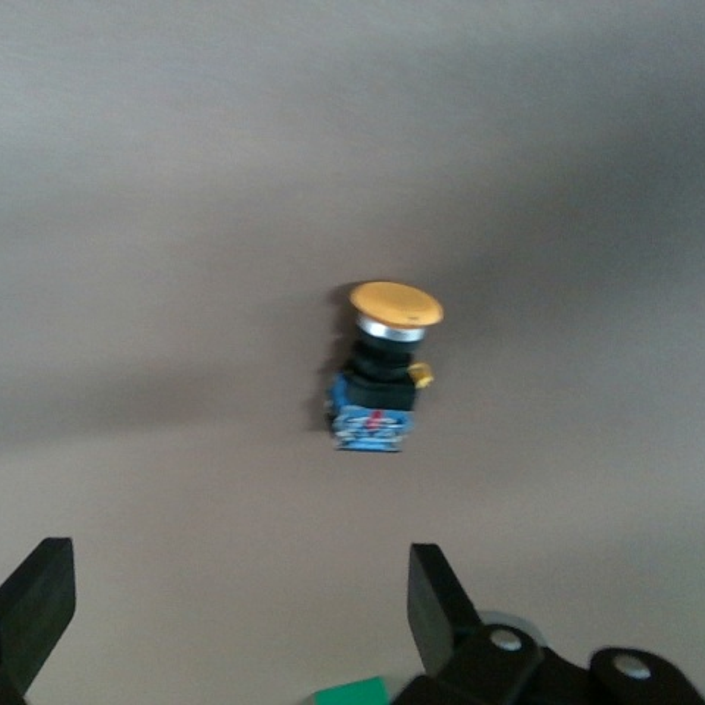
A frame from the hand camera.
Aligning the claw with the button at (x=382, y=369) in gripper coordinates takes 57 mm right and 49 mm up.
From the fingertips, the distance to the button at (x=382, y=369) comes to 121 mm.
